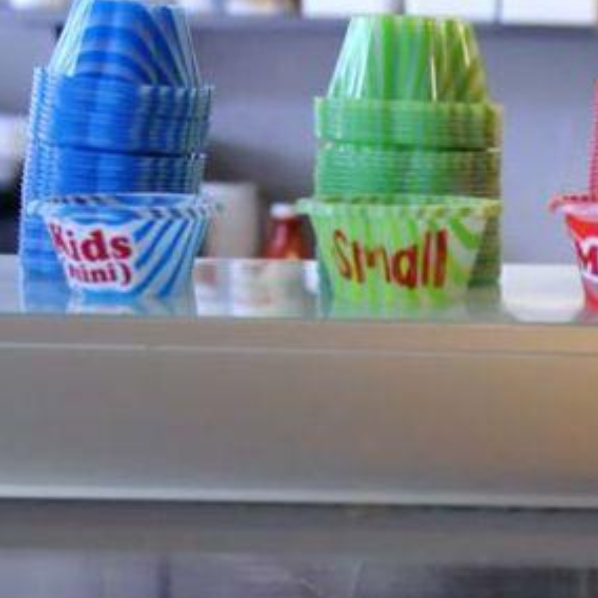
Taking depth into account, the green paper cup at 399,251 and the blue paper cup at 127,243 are 0.4 ft apart.
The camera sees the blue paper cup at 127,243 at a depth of 4.8 ft.
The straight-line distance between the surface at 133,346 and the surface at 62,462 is 0.2 ft.
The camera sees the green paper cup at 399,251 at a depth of 4.9 ft.
